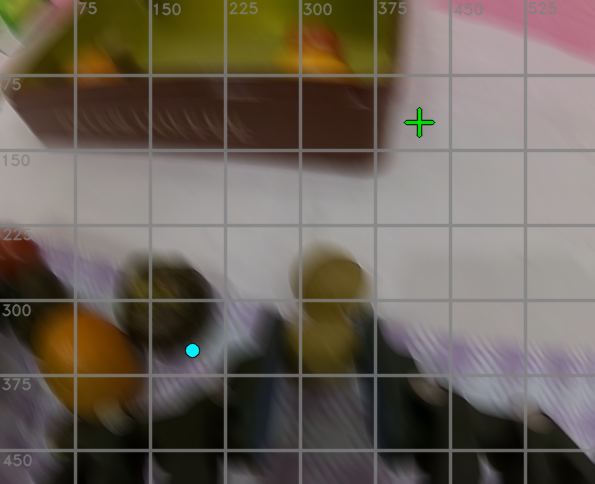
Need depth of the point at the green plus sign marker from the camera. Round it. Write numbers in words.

seventeen centimetres

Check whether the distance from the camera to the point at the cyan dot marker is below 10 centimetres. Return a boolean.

false

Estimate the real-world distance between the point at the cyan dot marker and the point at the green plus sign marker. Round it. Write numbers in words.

fifteen centimetres

